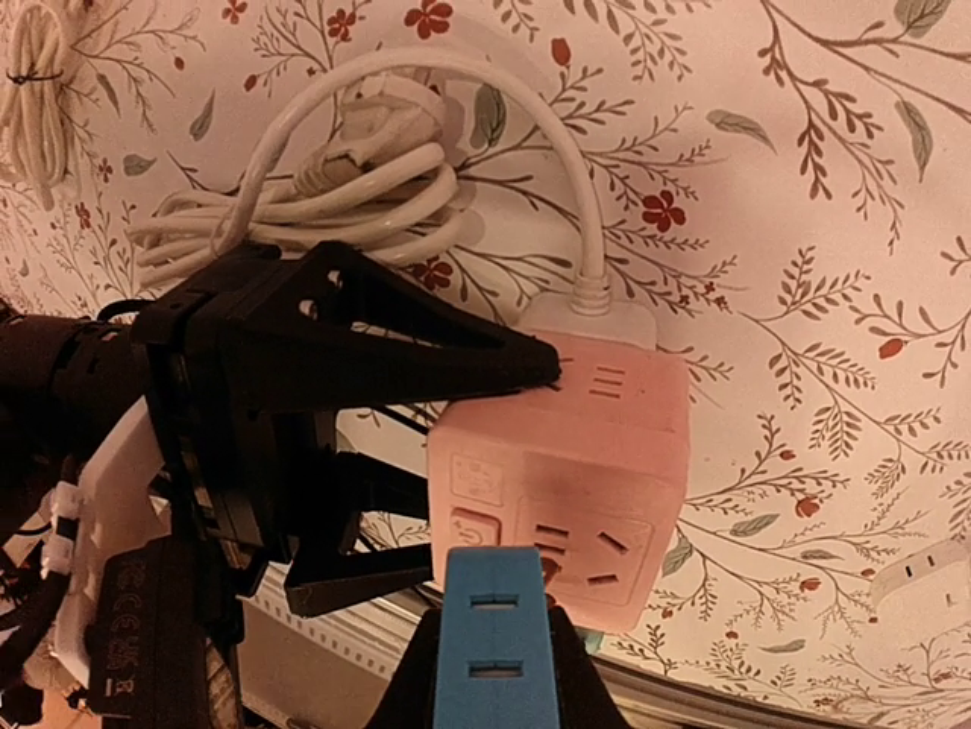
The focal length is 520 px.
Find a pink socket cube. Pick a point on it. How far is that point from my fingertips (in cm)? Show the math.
Where the fingertips would meet: at (494, 628), depth ~ 9.3 cm
Pink socket cube: at (571, 470), depth ~ 10.8 cm
Ahead = object depth - fingertip depth = 10.8 - 9.3 = 1.5 cm
Right of the fingertips ~ 1.7 cm
Down from the fingertips ~ -3.0 cm
Straight-line distance = sqrt(ahead**2 + right**2 + down**2) = sqrt(1.5**2 + 1.7**2 + (-3.0)**2) = 3.8 cm
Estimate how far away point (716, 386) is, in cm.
18.2
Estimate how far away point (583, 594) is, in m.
0.122
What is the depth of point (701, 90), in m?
0.139
